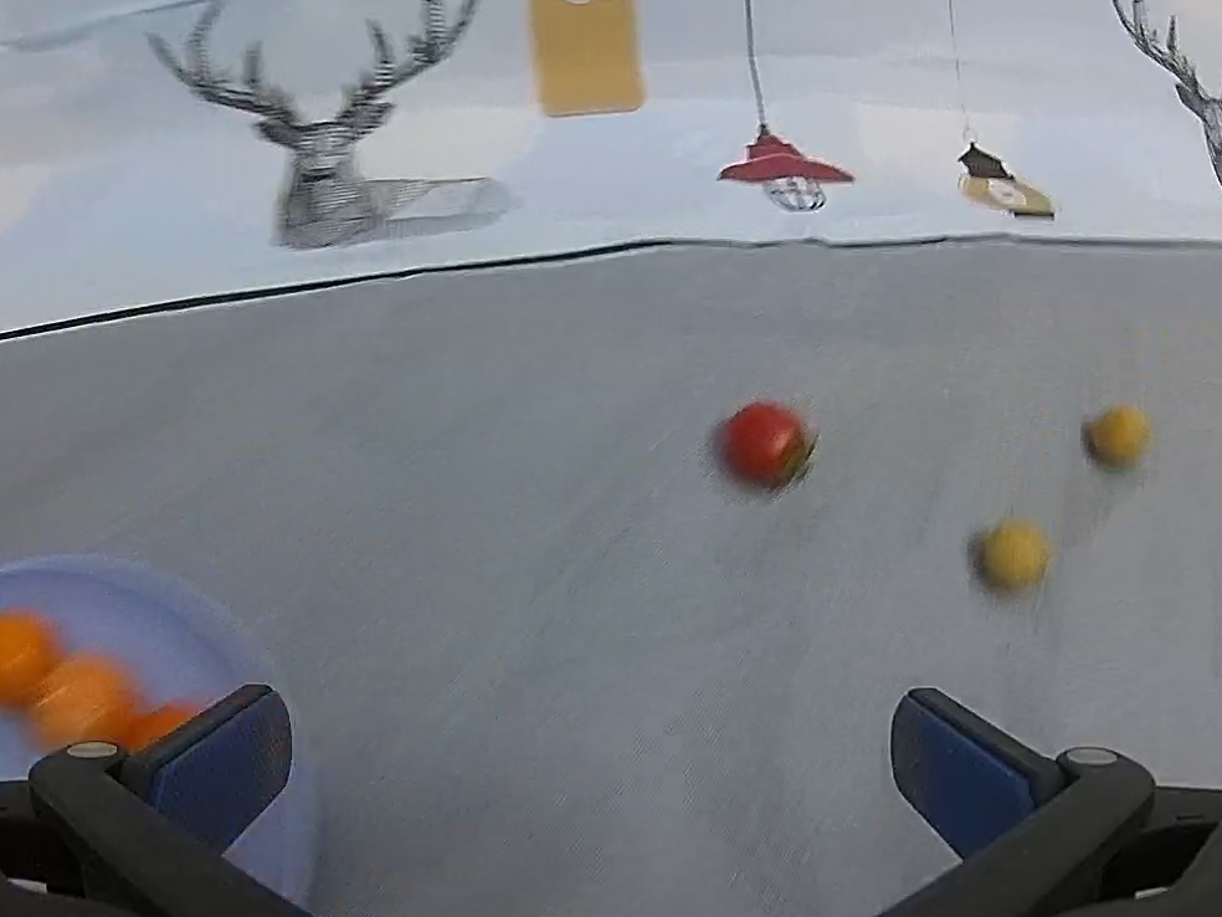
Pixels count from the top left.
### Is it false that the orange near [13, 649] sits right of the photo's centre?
yes

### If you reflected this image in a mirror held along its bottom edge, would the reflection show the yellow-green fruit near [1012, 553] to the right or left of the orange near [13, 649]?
right

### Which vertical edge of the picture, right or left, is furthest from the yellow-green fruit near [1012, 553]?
left

